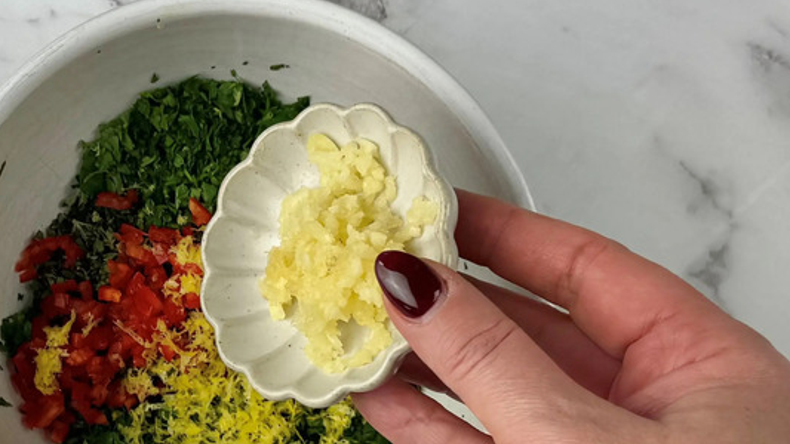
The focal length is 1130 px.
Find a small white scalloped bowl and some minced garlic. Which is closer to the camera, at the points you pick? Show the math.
Small white scalloped bowl: at (261, 234), depth ≈ 32.6 cm
Minced garlic: at (338, 252), depth ≈ 28.0 cm
Comparison: 28.0 < 32.6
Answer: minced garlic
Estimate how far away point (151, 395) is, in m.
0.34
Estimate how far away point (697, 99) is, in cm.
36.2
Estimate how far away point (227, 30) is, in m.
0.33
